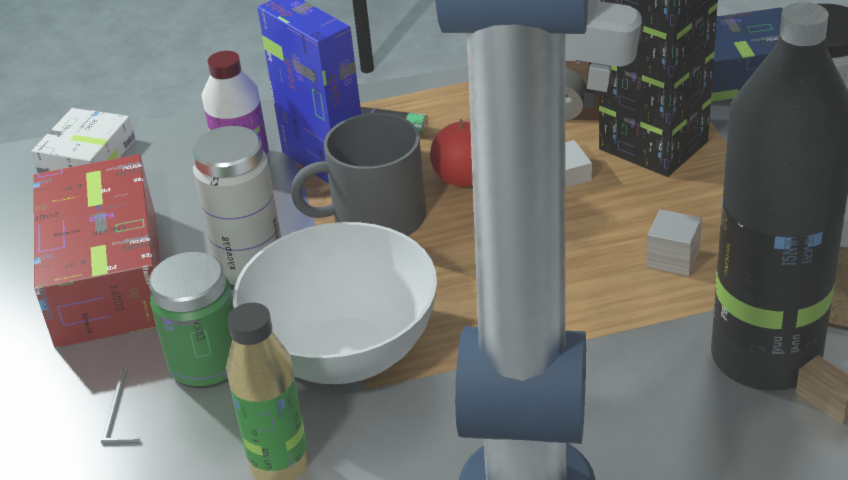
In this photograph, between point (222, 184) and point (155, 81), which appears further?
point (155, 81)

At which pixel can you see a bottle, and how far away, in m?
(265, 396), 0.982 m

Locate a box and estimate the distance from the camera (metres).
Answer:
[94,250], 1.167 metres

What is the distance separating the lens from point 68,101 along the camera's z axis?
2.832m

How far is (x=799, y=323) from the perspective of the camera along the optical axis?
1033 mm

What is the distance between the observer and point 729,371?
3.565ft

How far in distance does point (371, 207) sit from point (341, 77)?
0.125m

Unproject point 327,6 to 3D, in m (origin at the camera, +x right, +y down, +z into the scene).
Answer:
(-0.214, -0.518, 3.056)

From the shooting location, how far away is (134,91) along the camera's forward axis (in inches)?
111.91

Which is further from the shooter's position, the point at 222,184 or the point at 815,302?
the point at 222,184

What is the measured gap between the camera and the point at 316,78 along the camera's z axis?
124.7 centimetres

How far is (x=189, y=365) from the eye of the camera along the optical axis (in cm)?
110.5

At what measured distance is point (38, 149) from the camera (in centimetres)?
136.0

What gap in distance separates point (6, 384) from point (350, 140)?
373 mm

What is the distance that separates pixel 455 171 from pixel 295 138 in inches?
6.67

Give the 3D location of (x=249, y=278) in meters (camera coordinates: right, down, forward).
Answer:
(-0.144, 0.032, 1.137)

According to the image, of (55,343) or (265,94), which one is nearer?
(55,343)

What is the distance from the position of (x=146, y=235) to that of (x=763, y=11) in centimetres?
67.8

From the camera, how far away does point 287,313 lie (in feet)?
3.821
